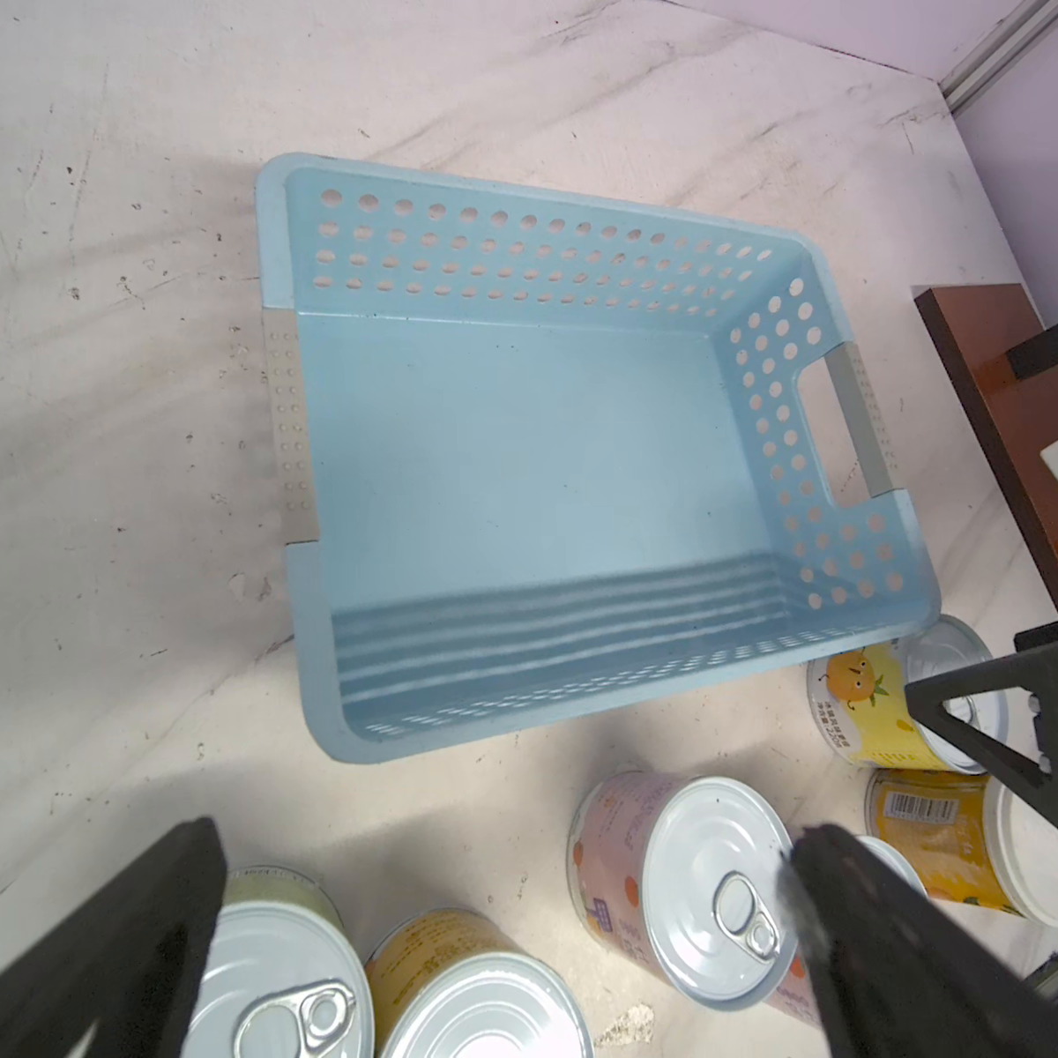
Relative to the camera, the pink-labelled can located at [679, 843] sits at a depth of twenty-three centimetres.
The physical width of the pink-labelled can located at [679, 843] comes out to nine centimetres.
